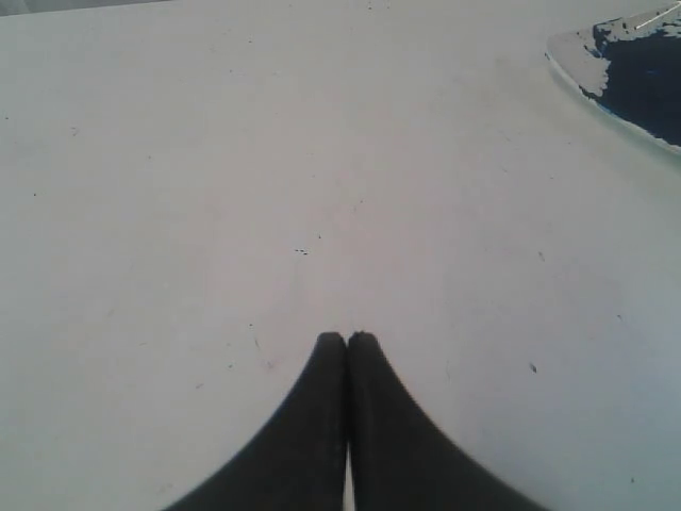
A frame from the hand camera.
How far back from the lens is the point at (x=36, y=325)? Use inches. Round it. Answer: 12 in
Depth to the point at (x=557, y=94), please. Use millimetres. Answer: 437 mm
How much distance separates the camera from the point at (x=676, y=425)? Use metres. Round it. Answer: 0.23 m
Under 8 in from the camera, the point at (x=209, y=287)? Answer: no
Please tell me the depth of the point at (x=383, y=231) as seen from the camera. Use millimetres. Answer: 335 mm
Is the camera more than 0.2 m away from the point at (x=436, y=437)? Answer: no
